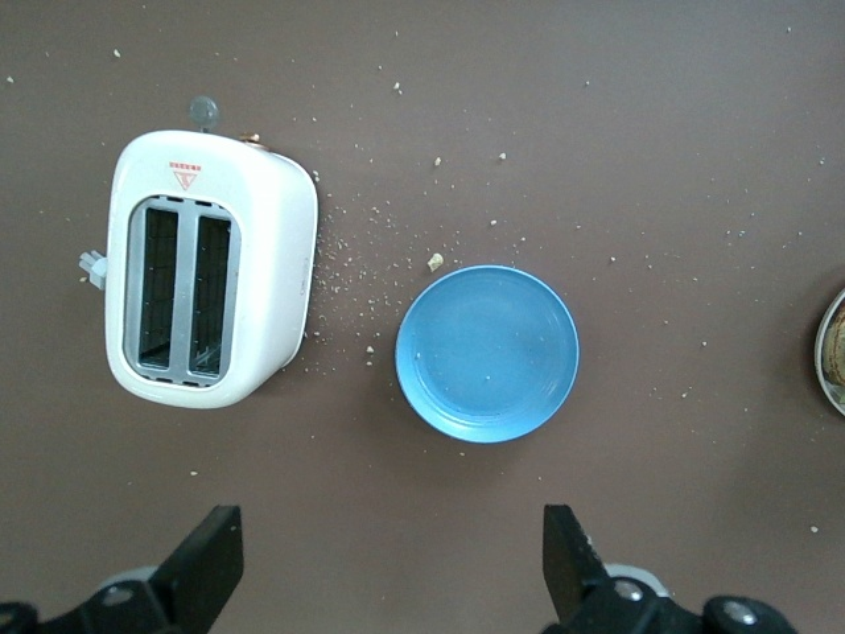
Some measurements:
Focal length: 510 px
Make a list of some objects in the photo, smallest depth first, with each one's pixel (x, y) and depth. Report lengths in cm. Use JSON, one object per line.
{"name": "white toaster", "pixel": [205, 275], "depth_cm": 41.6}
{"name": "blue plate", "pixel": [485, 353], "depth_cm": 57.0}

